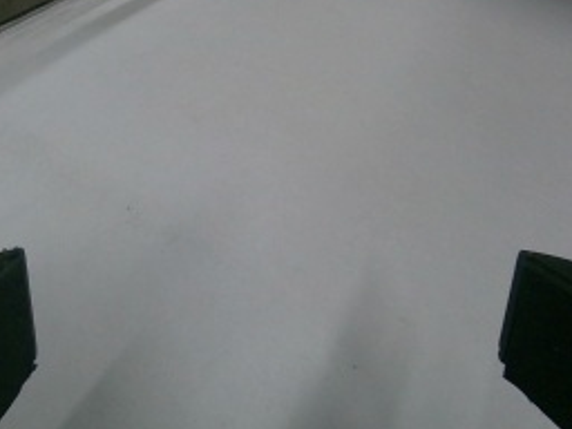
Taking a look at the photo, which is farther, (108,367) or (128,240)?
(128,240)

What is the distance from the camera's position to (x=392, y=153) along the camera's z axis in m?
0.200

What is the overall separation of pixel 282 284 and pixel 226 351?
28mm

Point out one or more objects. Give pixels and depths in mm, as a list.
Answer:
- white worktop (253, 135): 186 mm

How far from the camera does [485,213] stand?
18.9 centimetres

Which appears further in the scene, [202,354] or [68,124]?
[68,124]

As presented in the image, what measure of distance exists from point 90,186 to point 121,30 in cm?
9.4

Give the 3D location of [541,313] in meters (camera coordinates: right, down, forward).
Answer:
(0.041, 0.016, 0.083)

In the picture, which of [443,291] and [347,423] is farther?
[443,291]

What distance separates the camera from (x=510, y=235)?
18.5 centimetres

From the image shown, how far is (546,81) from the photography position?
270 mm

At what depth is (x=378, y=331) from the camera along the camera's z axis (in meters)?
0.143

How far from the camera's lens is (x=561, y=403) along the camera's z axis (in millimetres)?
81

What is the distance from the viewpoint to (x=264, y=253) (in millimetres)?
151

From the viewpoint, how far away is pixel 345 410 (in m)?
0.125

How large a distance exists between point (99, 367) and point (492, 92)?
220 mm

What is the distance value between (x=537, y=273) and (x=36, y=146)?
0.146 metres

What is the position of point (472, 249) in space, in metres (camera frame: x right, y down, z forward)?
(0.063, 0.012, 0.175)
